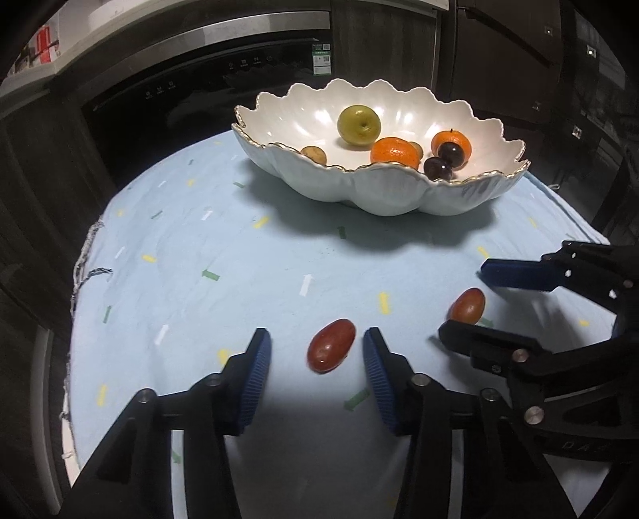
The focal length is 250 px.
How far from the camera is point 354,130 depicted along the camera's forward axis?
0.223 metres

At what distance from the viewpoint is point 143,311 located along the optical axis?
13.8 cm

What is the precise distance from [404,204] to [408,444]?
12.9cm

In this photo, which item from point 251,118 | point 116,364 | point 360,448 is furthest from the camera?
point 251,118

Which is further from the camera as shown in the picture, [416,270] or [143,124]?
[143,124]

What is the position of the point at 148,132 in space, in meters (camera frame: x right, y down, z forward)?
(-0.378, -0.314, 0.387)

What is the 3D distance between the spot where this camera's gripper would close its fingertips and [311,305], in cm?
1.8

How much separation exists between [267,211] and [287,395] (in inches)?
5.57

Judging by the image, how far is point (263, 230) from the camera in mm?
180

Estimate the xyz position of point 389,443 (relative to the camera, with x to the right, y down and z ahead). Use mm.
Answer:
(34, 80, 91)

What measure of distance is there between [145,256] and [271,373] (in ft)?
0.482

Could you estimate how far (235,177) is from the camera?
23.3 cm

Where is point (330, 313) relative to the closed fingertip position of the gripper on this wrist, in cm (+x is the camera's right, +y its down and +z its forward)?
(0.8, -1.1, 0.5)

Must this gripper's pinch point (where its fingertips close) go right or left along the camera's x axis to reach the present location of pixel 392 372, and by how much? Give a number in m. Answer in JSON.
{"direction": "right", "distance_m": 0.029}

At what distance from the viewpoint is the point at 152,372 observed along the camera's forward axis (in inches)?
4.42

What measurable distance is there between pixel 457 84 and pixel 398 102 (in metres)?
0.440

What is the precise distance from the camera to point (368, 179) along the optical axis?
118mm

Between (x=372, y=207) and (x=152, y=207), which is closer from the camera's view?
(x=372, y=207)

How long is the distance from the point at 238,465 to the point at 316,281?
4.48 inches

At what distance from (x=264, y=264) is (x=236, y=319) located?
43 millimetres

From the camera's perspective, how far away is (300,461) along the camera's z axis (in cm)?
8.8

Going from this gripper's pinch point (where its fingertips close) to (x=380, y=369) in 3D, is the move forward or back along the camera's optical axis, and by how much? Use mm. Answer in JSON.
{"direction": "back", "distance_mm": 40}

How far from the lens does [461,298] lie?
124mm

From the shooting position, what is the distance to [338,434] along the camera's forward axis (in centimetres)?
9.6

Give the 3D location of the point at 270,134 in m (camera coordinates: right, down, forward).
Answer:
(-0.047, -0.141, 0.221)

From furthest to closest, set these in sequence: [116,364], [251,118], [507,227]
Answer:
[251,118], [507,227], [116,364]

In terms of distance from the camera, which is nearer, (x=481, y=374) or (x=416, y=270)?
(x=481, y=374)
